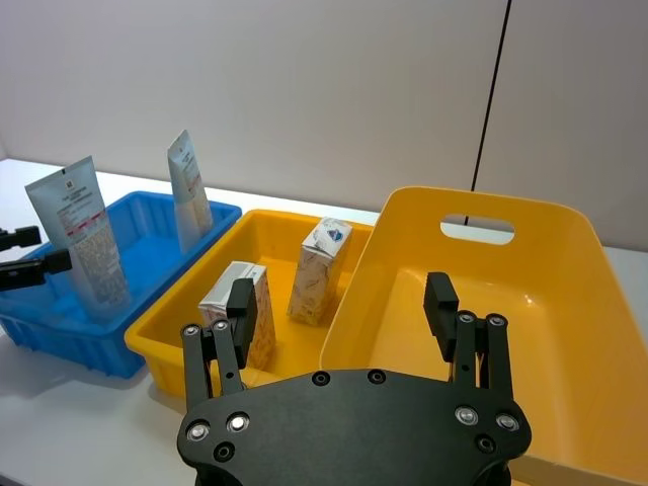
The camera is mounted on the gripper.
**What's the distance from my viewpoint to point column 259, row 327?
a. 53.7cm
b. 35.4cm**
b

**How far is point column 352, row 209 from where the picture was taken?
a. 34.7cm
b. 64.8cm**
b

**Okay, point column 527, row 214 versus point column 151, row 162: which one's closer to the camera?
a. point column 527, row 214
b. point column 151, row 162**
a

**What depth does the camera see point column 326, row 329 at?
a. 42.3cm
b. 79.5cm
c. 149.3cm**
a

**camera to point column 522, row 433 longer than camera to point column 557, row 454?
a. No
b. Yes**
a

